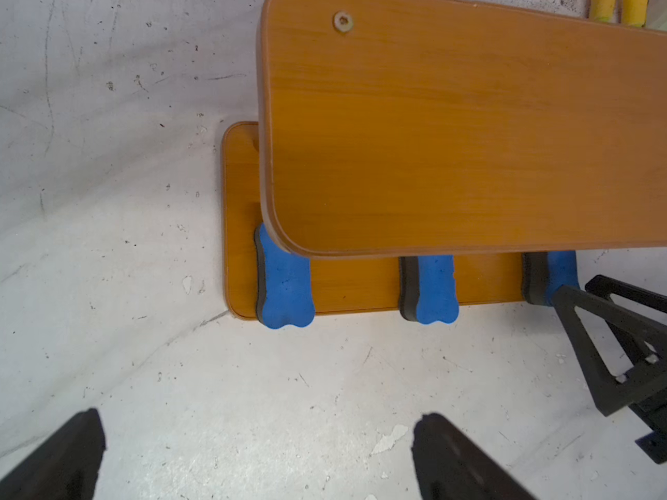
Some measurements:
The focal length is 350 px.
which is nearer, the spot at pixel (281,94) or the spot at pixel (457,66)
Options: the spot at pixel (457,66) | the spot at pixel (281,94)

the spot at pixel (281,94)

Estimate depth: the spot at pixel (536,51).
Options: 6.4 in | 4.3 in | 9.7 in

6.4 in

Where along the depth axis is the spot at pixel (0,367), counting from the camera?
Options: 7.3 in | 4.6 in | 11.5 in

7.3 in

